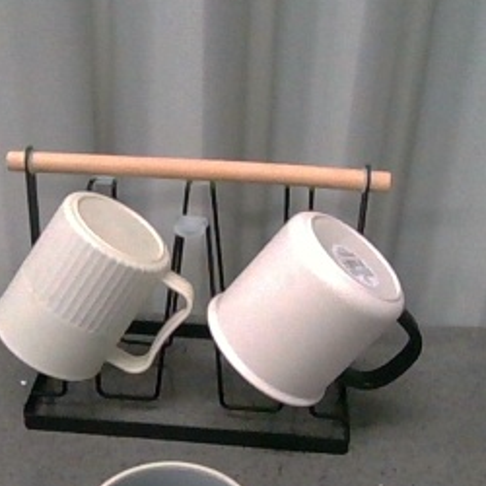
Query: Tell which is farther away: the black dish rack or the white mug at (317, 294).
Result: the black dish rack
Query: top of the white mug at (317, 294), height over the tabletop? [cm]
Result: 16.2 cm
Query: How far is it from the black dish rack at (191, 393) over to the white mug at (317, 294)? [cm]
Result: 17.5 cm
